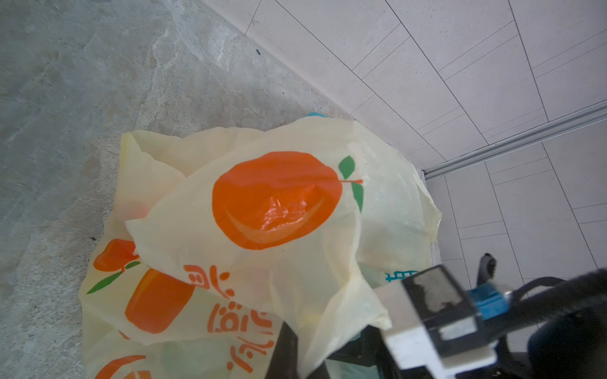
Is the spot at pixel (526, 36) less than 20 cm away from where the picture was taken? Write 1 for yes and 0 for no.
0
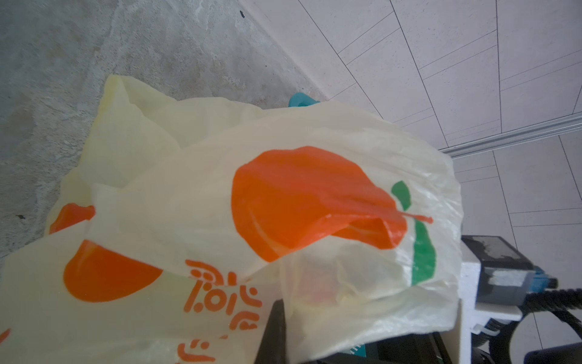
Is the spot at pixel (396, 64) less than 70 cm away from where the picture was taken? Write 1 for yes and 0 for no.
1
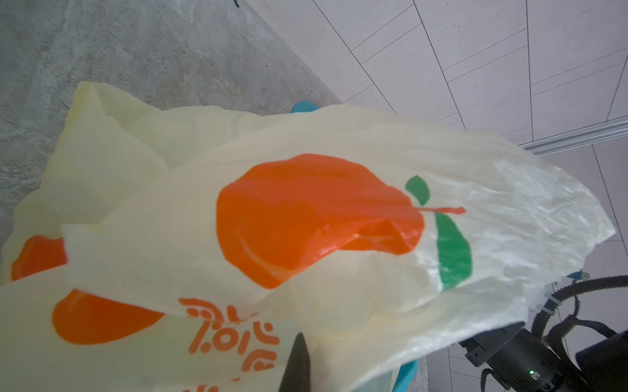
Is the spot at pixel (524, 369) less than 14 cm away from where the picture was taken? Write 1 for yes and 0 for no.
0
